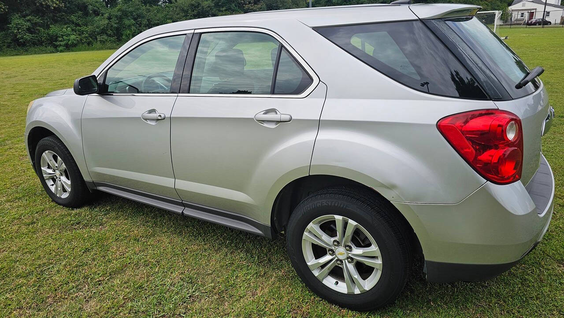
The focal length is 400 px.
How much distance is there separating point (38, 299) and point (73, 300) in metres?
0.23

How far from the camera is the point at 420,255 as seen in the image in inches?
86.5

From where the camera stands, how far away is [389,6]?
235 cm

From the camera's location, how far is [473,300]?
2395 mm

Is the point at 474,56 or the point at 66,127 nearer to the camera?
the point at 474,56

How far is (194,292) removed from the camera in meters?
2.59

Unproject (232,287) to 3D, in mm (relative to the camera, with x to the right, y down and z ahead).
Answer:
(-326, 847, 2625)

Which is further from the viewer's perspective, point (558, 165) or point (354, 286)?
point (558, 165)

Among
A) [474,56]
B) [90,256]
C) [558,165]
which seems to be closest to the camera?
[474,56]

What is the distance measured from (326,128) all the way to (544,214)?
1205 mm

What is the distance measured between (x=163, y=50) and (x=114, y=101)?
58cm

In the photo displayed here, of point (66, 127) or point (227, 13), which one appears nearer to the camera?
point (66, 127)

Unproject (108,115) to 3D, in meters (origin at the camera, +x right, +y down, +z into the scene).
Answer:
(-1.37, -0.34, 3.15)

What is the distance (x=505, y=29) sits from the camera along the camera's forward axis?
46.2 metres

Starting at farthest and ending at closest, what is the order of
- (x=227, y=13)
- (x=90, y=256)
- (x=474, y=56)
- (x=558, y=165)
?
(x=227, y=13) > (x=558, y=165) > (x=90, y=256) > (x=474, y=56)

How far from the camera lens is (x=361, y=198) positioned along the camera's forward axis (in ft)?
7.04

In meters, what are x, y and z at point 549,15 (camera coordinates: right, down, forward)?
(48.19, -25.90, 71.94)

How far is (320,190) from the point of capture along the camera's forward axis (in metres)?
2.33

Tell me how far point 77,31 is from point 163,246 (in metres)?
42.6

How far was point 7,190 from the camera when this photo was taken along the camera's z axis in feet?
14.5

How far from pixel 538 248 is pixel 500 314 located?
2.95ft

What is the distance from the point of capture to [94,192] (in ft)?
12.7

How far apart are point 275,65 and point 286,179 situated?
2.31ft
